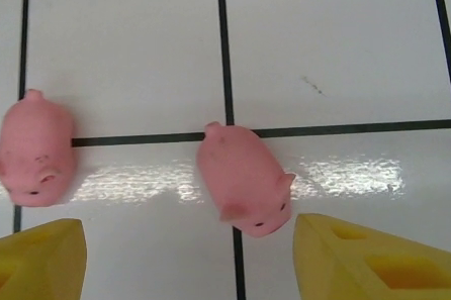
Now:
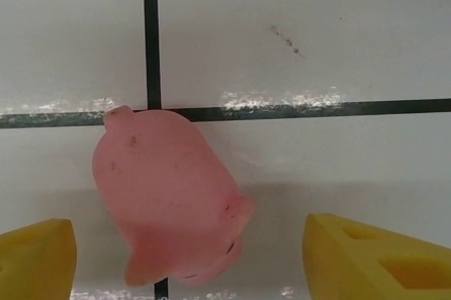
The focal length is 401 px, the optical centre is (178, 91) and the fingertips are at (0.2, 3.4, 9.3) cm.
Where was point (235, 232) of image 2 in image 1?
[284, 194]
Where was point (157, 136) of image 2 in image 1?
[236, 138]
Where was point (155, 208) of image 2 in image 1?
[236, 178]
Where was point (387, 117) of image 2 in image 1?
[386, 133]
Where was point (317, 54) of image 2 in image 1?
[334, 93]
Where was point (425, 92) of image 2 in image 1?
[411, 116]
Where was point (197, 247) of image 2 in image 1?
[262, 202]
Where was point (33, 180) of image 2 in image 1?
[159, 174]
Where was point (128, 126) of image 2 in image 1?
[219, 132]
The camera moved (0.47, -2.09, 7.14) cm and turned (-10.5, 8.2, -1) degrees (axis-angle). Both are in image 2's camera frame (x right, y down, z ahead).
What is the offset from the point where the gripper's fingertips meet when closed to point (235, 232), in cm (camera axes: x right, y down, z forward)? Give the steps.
Match in image 1: (284, 194)
Lens distortion: small
Corrected for the turn = (284, 194) rotated by (10.5, -8.2, 1) degrees = (221, 118)
Shift in y = 118 - 232 = -114 px
Pixels from centre = 118 - 91 = 27 px
Depth = (focal length · move down - pixels from centre · move ahead) / shift = (401 · (-2.09) - 27 · 7.14) / (-114) = (-838.09 - 192.78) / (-114) = -1030.87 / (-114) = 9.0 cm
Right of the camera = (x - centre x) · depth / focal length = (235 - 178) · 9.0 / 401 = 1.3 cm
Down from the camera = (y - centre y) · depth / focal length = (232 - 91) · 9.0 / 401 = 3.2 cm
Offset = (right, down, depth) - fingertips = (1.3, 3.2, 9.0) - (0.2, 3.4, 9.3) = (1.1, -0.2, -0.3) cm
Between the fingers? yes
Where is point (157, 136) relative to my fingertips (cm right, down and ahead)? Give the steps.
Match in image 1: (236, 138)
Lens distortion: small
Corrected for the turn = (236, 138) rotated by (10.5, -8.2, 1) degrees = (178, 65)
Shift in y = 65 - 136 = -71 px
Pixels from centre = 65 - 91 = -26 px
Depth = (focal length · move down - pixels from centre · move ahead) / shift = (401 · (-2.09) - (-26) · 7.14) / (-71) = (-838.09 - (-185.64)) / (-71) = -652.45 / (-71) = 9.2 cm
Right of the camera = (x - centre x) · depth / focal length = (157 - 178) · 9.2 / 401 = -0.5 cm
Down from the camera = (y - centre y) · depth / focal length = (136 - 91) · 9.2 / 401 = 1.0 cm
Offset = (right, down, depth) - fingertips = (-0.5, 1.0, 9.2) - (0.2, 3.4, 9.3) = (-0.7, -2.4, -0.1) cm
Between the fingers? no
